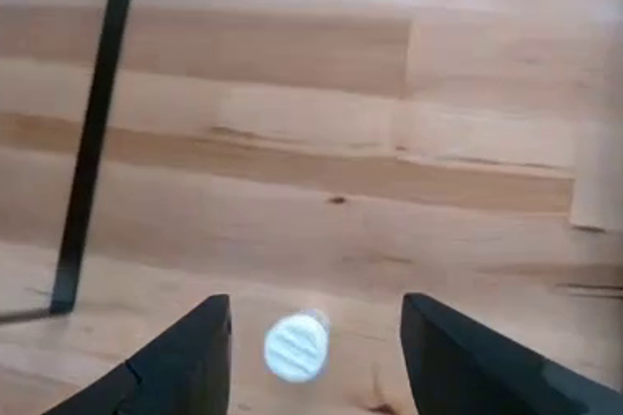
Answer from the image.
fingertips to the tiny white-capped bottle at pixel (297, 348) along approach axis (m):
0.097
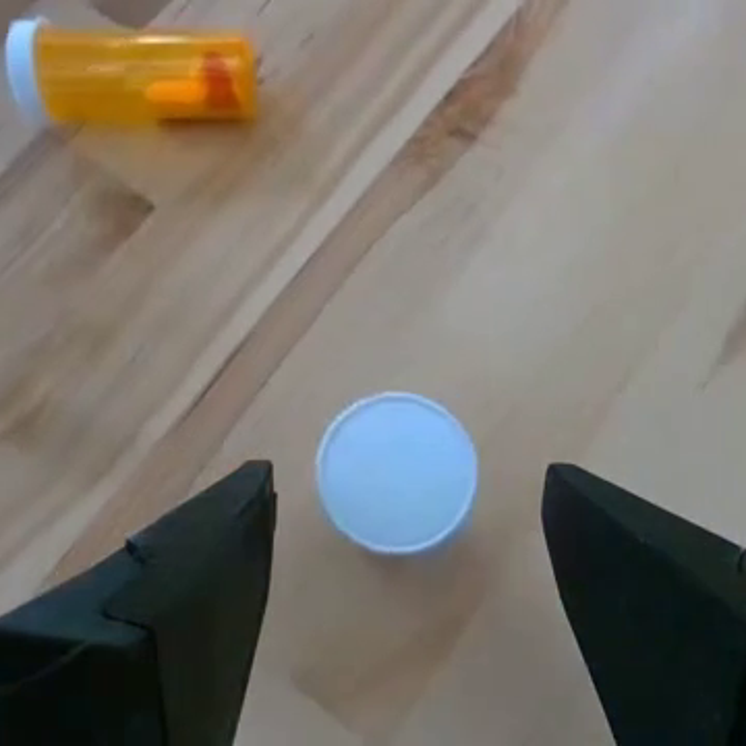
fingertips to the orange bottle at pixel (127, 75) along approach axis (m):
0.101
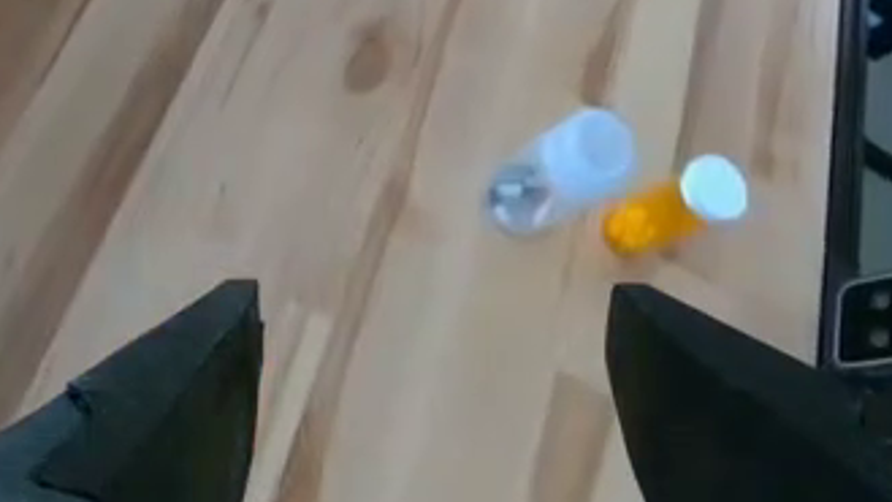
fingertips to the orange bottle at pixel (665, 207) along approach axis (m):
0.234
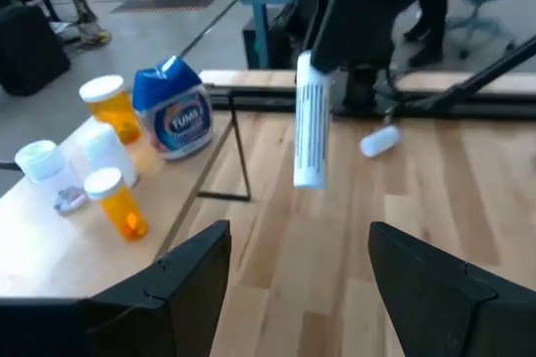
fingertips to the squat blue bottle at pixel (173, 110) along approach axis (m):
0.207
